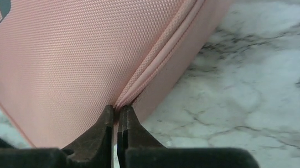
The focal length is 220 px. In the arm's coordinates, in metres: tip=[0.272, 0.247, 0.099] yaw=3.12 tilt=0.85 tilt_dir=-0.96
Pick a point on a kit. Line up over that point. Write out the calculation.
Kit: at (89, 32)
Where the gripper would land: (169, 84)
Offset right in the picture ≈ -0.013 m
Offset up in the picture ≈ 0.052 m
Picture right, in the arm's axes = (cos(yaw), sin(yaw)) = (cos(3.12), sin(3.12)) = (-1.000, 0.022)
Picture up, in the arm's axes = (-sin(yaw), cos(yaw)) = (-0.022, -1.000)
Move = offset right * picture right + offset up * picture up = -0.013 * (-1.000, 0.022) + 0.052 * (-0.022, -1.000) = (0.012, -0.052) m
New position = tip + move = (0.272, 0.247) + (0.012, -0.052) = (0.284, 0.195) m
Distance to move = sqrt(0.012^2 + (-0.052)^2) = 0.053 m
Already lined up (within 0.02 m)? 0.053 >= 0.02, so no
